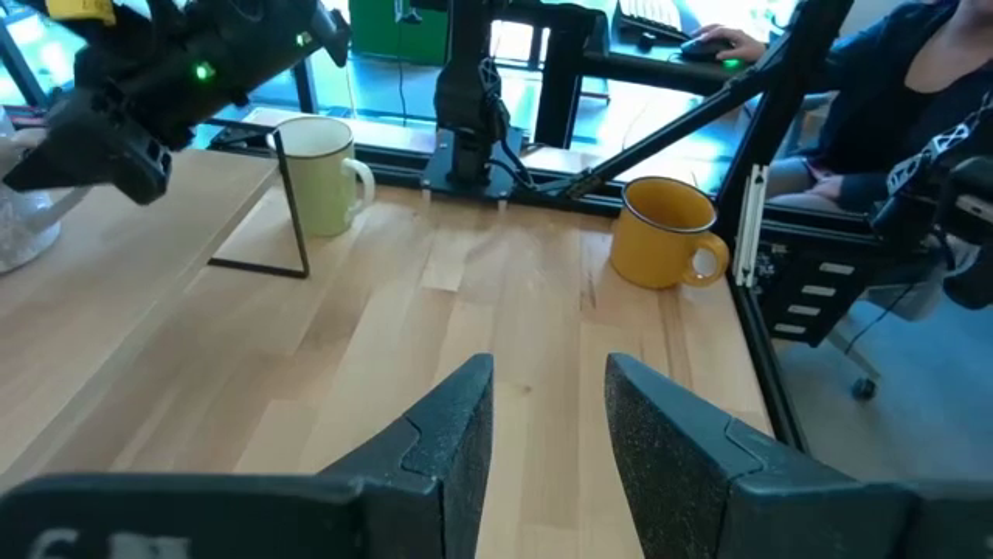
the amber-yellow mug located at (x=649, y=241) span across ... 11.3 cm
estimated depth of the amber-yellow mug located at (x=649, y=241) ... 57.8 cm
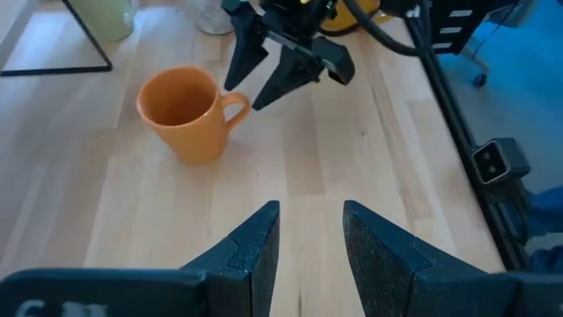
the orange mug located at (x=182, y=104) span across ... 11.0 cm
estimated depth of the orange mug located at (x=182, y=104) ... 36.1 cm
